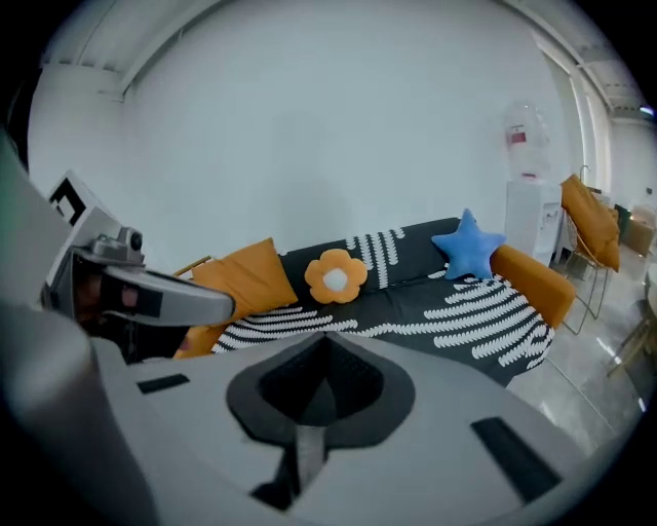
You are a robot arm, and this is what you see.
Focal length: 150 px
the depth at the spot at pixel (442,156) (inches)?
23.9 inches

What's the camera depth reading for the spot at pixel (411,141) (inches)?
23.6 inches

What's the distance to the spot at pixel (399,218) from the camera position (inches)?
29.2 inches

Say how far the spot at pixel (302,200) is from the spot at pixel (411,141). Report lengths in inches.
24.6 inches

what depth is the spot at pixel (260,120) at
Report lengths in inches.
23.4 inches

